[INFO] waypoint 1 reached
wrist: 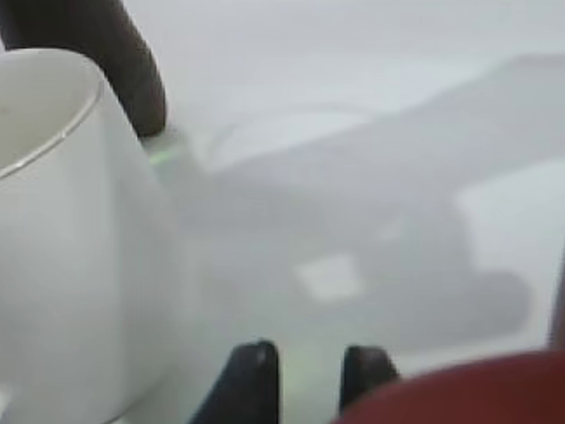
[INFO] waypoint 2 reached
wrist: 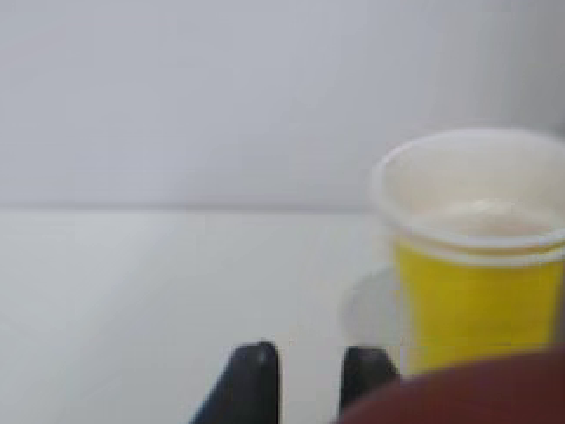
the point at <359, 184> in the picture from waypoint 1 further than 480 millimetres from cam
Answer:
nope
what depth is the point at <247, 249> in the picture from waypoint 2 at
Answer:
398 millimetres
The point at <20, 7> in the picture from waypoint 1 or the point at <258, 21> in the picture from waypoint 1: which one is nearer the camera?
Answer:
the point at <20, 7> in the picture from waypoint 1
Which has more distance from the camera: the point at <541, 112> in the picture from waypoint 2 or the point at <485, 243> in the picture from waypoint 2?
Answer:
the point at <541, 112> in the picture from waypoint 2
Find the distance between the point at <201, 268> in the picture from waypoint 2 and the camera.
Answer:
387 millimetres
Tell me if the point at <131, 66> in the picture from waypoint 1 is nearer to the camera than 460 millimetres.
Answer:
yep
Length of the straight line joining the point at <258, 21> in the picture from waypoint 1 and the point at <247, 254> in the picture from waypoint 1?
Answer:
203 millimetres
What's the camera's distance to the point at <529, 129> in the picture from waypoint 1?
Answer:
323 millimetres
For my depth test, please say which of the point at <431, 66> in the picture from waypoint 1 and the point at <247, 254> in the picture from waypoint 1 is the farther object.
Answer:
the point at <431, 66> in the picture from waypoint 1
